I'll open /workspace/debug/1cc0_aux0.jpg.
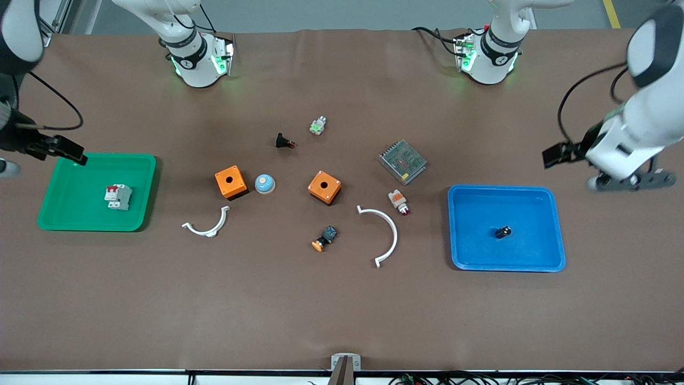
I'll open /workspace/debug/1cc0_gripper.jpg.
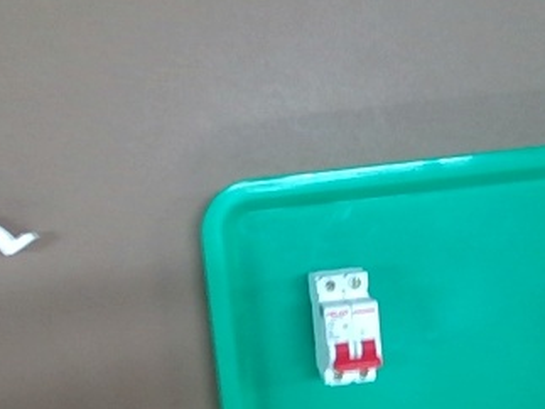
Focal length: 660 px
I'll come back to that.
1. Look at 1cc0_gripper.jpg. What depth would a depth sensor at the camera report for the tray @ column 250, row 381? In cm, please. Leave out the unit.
48.2
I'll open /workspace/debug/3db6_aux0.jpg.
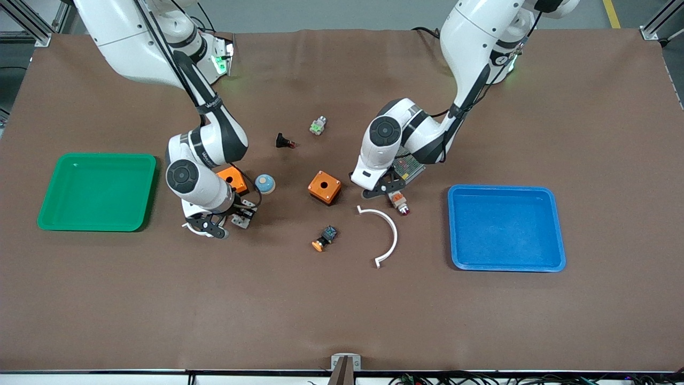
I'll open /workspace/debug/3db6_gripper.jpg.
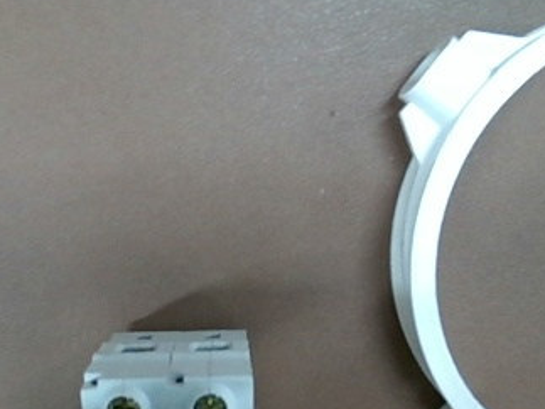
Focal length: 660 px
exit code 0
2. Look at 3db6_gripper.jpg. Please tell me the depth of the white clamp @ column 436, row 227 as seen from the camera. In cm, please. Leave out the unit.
15.4
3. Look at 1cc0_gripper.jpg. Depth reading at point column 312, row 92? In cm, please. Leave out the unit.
48.3
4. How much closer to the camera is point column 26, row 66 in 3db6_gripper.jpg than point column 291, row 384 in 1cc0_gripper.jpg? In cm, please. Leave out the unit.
32.6
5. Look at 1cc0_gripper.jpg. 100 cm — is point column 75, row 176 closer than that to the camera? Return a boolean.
True
